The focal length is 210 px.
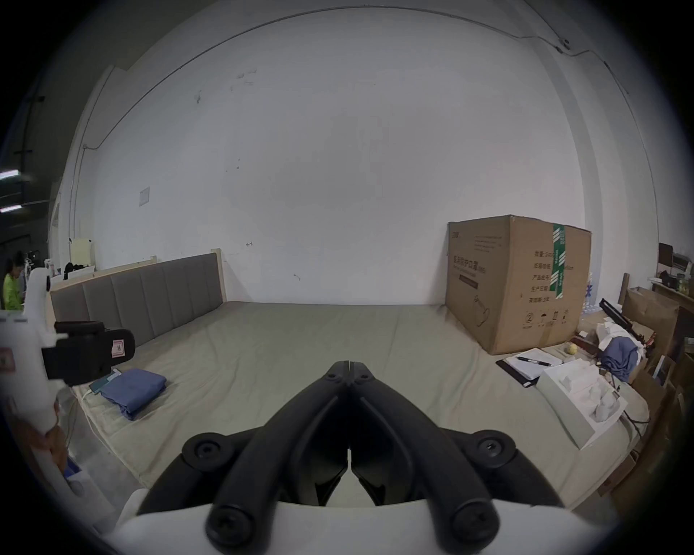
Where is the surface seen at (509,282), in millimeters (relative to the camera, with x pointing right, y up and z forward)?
(538, -15, 541)

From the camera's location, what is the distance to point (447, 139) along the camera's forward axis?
97.5cm

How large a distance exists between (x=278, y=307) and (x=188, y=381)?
0.746 meters

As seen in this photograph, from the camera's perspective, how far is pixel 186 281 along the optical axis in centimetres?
94.8

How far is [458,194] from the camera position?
104.3 centimetres

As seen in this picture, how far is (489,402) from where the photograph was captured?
385 millimetres

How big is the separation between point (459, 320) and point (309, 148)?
1300 mm

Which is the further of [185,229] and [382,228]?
[185,229]

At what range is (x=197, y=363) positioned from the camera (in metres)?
0.565

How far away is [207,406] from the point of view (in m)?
0.388

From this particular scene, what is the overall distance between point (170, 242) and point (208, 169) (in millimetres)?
717

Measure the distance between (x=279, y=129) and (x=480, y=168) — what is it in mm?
1306

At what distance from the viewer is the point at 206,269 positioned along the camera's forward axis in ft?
3.715

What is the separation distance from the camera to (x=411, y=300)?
1204 millimetres

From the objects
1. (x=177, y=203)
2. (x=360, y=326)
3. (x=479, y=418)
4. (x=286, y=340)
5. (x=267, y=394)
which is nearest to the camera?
(x=479, y=418)

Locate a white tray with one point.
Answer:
(581,405)

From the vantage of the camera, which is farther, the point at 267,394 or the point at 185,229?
the point at 185,229

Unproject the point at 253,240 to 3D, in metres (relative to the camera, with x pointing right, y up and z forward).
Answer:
(-0.613, 0.248, 1.247)
